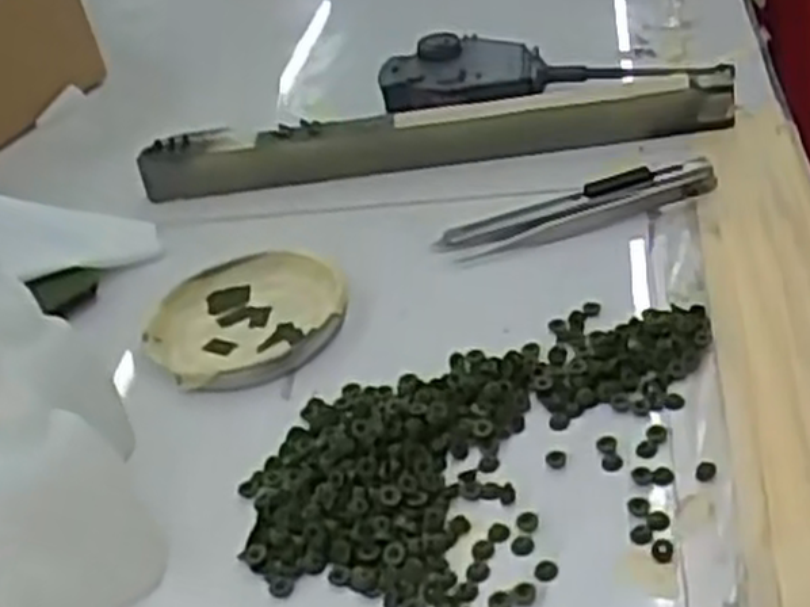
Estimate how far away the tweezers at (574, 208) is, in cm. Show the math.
Opposite edges: (433, 248), (713, 169)
Physical size across the line of sight ≈ 13.2 cm
Size in pixels = √((713 − 433)² + (248 − 169)²) = 291 px
Focal length ≈ 1090 px
Distance from the camera = focal length × physical size / size in pixels = 1090 × 13.2 / 291 = 49.4 cm
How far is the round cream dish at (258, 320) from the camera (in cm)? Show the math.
Opposite edges: (143, 349), (347, 289)
Physical size across the line of sight ≈ 8.7 cm
Size in pixels = √((347 − 143)² + (349 − 289)²) = 213 px
Distance from the camera = focal length × physical size / size in pixels = 1090 × 8.7 / 213 = 44.5 cm
